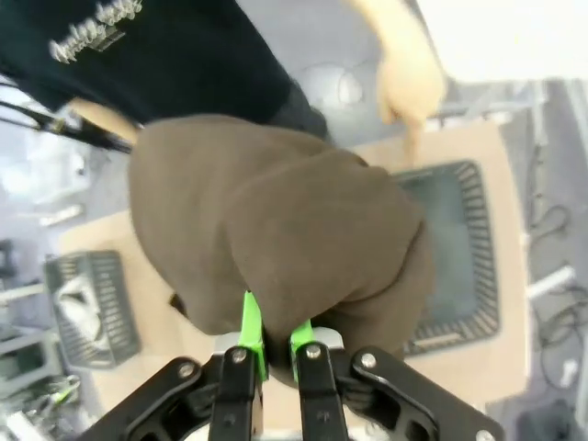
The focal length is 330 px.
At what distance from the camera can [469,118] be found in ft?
4.25

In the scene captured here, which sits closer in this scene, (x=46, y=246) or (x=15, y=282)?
(x=46, y=246)

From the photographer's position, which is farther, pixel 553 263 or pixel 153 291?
pixel 553 263

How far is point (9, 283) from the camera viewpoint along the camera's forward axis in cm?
219.2

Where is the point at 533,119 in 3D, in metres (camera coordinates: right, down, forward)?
(1.161, -0.532, 1.271)

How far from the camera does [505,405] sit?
136.8cm

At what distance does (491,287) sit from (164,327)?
2.369 feet

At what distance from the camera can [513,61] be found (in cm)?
55.8

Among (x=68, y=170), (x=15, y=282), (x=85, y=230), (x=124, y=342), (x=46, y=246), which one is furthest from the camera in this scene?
(x=15, y=282)

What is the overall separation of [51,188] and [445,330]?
248.9 cm

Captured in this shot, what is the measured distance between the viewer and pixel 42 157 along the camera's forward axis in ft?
6.38

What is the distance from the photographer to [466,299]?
0.59 metres

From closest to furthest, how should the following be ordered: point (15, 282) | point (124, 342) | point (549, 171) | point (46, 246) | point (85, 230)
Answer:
point (124, 342) → point (85, 230) → point (549, 171) → point (46, 246) → point (15, 282)

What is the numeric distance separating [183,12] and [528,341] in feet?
2.93

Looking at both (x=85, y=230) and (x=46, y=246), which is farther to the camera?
(x=46, y=246)

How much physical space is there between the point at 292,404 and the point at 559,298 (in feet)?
4.80

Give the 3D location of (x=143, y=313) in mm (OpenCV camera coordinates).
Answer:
(-384, 216, 779)

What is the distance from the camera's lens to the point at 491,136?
57.6 cm

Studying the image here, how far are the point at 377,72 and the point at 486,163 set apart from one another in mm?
1093

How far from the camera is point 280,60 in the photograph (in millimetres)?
1587

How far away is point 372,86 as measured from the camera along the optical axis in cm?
148.1

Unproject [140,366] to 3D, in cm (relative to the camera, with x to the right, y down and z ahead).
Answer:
(-42.0, 37.3, 79.4)

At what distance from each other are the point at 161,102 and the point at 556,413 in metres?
2.23
